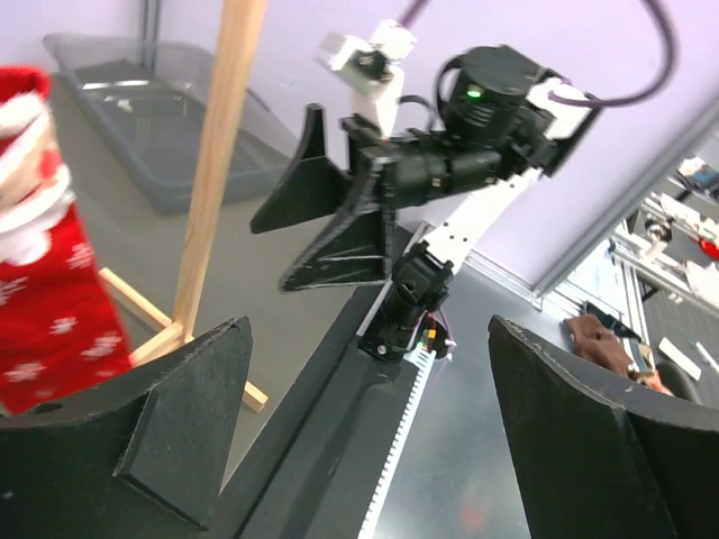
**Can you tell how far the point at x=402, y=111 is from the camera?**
Around 0.853 m

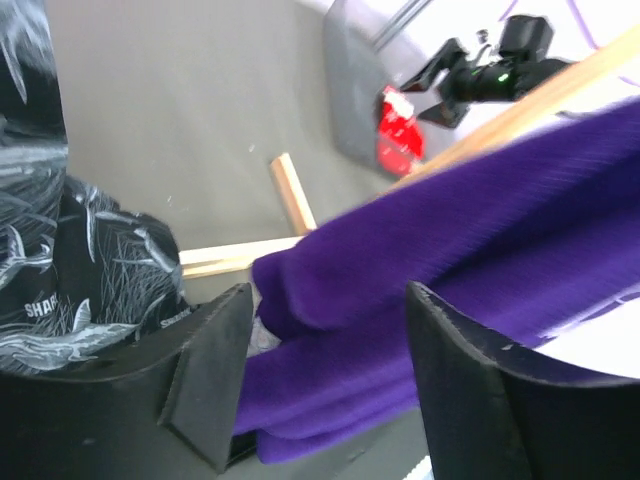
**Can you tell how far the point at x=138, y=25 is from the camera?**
Around 0.487 m

